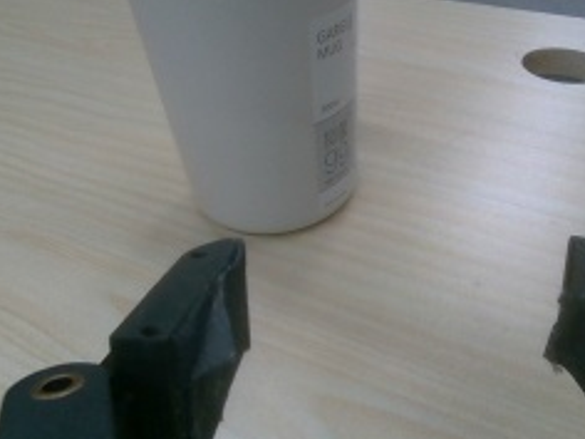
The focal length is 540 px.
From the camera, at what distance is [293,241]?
0.214 metres

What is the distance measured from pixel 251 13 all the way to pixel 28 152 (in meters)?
0.178

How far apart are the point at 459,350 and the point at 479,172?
98 millimetres

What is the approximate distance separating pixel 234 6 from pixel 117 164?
0.448 ft

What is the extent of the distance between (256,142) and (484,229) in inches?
3.73

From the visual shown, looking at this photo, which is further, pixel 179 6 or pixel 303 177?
pixel 303 177

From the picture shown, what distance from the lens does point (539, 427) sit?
5.62 inches

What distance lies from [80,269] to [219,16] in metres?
0.114

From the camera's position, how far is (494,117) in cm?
26.7

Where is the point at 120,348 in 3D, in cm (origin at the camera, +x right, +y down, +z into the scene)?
(-2.1, 1.6, 7.0)

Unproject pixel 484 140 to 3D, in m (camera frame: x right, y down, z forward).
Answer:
(0.093, -0.038, 0.253)

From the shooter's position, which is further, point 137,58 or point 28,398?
point 137,58

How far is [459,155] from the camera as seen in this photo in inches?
9.66

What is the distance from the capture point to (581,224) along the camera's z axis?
20.2 cm

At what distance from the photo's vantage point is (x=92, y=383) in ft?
0.220

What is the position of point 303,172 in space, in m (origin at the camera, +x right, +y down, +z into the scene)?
(0.005, -0.017, 0.196)

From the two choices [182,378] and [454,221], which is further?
[454,221]

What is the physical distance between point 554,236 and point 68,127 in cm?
24.7

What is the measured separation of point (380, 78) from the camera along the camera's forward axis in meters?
0.310

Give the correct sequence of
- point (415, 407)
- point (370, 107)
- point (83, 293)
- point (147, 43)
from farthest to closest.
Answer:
point (370, 107) > point (83, 293) > point (147, 43) > point (415, 407)

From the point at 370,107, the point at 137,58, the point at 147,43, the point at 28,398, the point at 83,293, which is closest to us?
the point at 28,398

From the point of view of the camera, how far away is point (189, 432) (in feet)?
0.239

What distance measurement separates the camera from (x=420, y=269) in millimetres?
194
